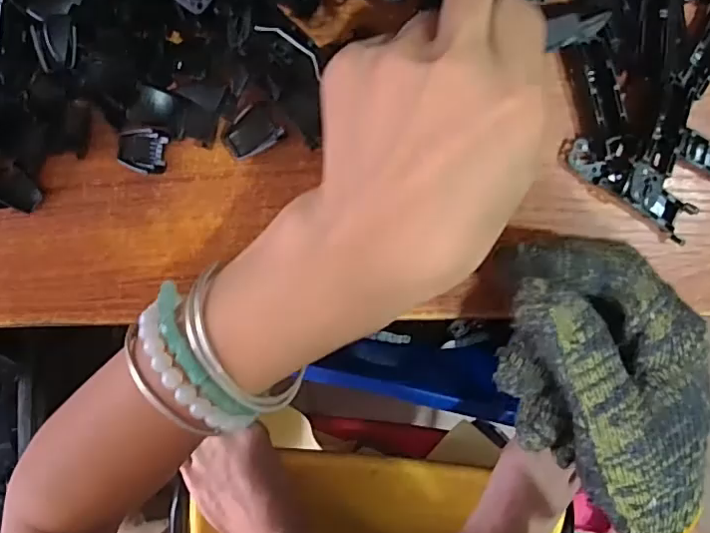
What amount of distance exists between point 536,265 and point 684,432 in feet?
0.28

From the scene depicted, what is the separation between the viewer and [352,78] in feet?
0.59

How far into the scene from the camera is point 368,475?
49.1cm

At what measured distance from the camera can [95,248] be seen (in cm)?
25.8

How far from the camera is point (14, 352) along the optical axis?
0.55 m

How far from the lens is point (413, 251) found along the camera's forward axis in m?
0.19

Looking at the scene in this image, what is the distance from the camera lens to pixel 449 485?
0.49 metres

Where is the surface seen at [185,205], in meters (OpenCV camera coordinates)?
(-0.072, -0.027, 0.257)

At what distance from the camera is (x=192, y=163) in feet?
0.83

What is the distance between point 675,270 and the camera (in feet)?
0.83

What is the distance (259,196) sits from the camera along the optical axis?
0.26 m

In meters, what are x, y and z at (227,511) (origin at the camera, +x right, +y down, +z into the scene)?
(-0.100, 0.198, 0.463)

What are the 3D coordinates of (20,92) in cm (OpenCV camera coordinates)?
(-14.5, -8.2, 23.8)
